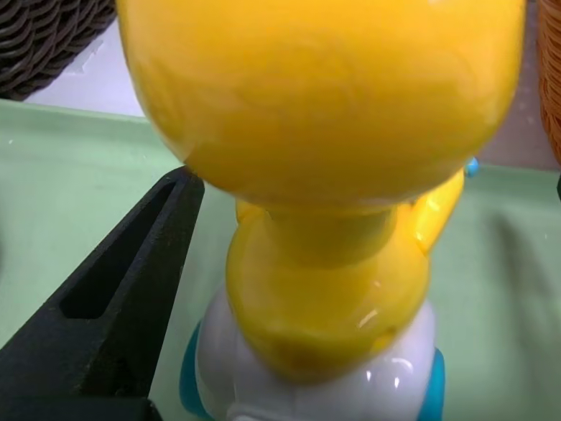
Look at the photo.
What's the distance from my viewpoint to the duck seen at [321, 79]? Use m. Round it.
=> 0.05 m, roughly.
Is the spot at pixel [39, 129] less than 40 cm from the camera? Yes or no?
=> Yes.
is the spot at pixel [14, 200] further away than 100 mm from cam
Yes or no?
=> Yes.
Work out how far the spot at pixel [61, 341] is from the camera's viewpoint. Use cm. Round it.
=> Somewhere near 8 cm.
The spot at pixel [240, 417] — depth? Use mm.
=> It's roughly 94 mm from the lens.
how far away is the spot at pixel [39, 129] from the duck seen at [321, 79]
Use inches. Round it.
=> Looks like 8 in.
